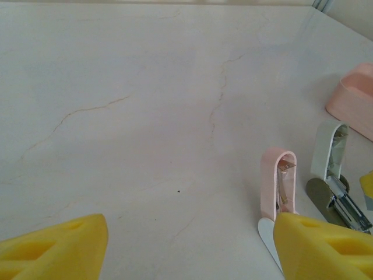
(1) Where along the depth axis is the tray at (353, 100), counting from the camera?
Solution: 28.7 cm
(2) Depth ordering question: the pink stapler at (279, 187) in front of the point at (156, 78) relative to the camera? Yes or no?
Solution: yes
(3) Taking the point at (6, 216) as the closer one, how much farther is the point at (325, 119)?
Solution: 14.8 cm
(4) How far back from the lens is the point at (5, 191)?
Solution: 17.9 cm
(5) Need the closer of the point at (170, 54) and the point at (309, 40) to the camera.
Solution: the point at (170, 54)
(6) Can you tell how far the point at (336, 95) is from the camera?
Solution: 30.4 cm
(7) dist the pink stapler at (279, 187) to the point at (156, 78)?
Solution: 21.0 cm
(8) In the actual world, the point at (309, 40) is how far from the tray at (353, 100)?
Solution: 27.8 cm
